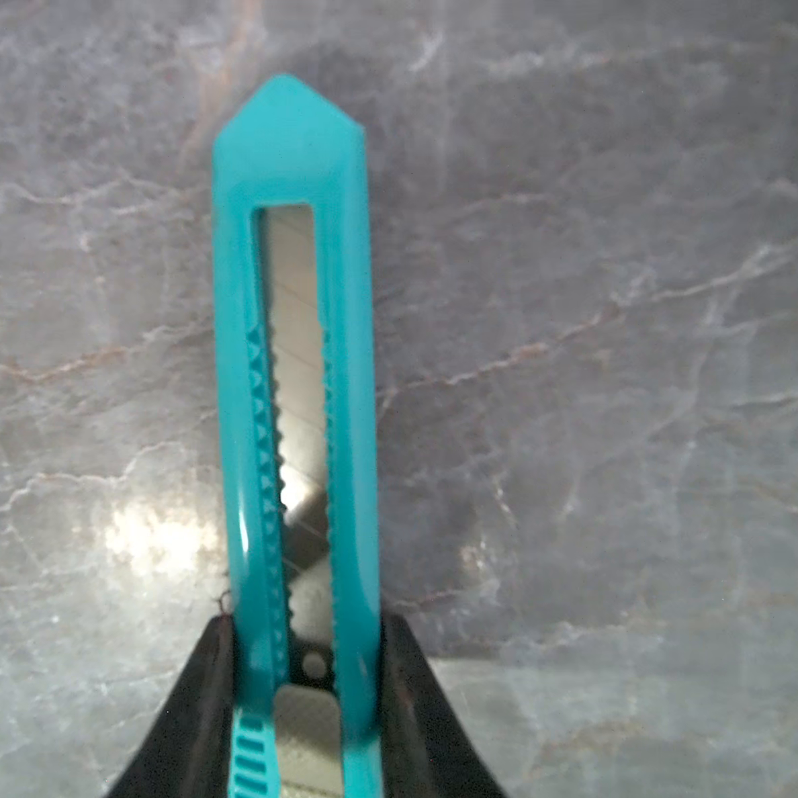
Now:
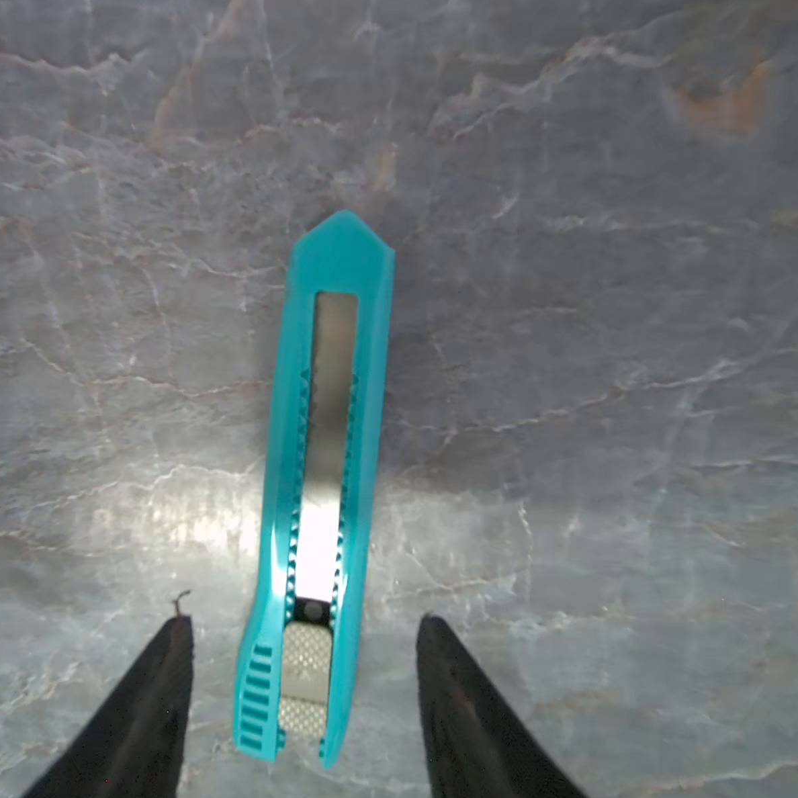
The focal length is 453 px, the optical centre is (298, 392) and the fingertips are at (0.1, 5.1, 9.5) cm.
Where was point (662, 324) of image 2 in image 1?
[671, 202]
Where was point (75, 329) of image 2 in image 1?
out of view
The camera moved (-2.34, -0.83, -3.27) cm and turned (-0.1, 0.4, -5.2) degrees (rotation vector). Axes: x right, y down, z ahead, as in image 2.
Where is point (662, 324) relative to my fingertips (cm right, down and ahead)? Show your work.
Match in image 1: (671, 202)
Lens distortion: small
Without the rotation = (671, 202) rotated by (0.1, -0.4, 5.2) degrees = (682, 236)
Shift in y = 236 - 324 = -88 px
Pixels from centre = 236 - 392 = -156 px
Depth = (focal length · move down - pixels from centre · move ahead) / shift = (453 · (-0.83) - (-156) · (-3.27)) / (-88) = (-375.99 - 510.12) / (-88) = -886.11 / (-88) = 10.1 cm
Right of the camera = (x - centre x) · depth / focal length = (662 - 298) · 10.1 / 453 = 8.1 cm
Down from the camera = (y - centre y) · depth / focal length = (324 - 392) · 10.1 / 453 = -1.5 cm
From the fingertips = (right, down, depth) - fingertips = (8.1, -1.5, 10.1) - (0.1, 5.1, 9.5) = (8.0, -6.6, 0.6) cm
Would the fingertips close on that exact spot? no
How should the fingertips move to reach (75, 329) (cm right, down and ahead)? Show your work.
Match in image 1: out of view, so can't triangulate
Depth by eye ≈ 12.1 cm
Right of the camera = (x - centre x) · depth / focal length = (75 - 298) · 12.1 / 453 = -6.0 cm
Down from the camera = (y - centre y) · depth / focal length = (329 - 392) · 12.1 / 453 = -1.7 cm
From the fingertips = (right, down, depth) - fingertips = (-6.0, -1.7, 12.1) - (0.1, 5.1, 9.5) = (-6.1, -6.8, 2.6) cm
Would the fingertips close on that exact spot? no
